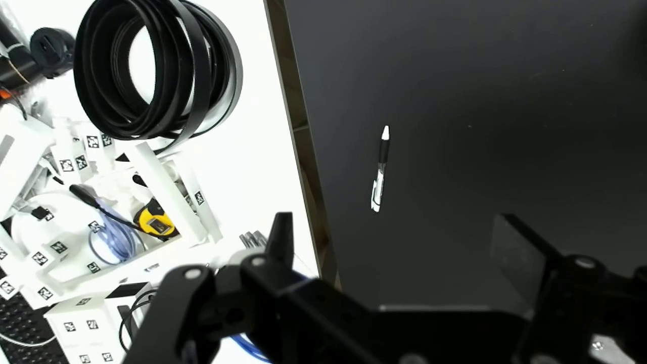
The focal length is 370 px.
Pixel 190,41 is 1.6 in above the table.
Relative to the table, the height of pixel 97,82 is 0.9 in.
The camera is 20.7 in above the table.
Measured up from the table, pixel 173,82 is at 2.4 in.
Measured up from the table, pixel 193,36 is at 1.3 in.
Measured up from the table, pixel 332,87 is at 0.0 in.
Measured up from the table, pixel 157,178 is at 1.7 in.
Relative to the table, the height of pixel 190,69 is 1.8 in.
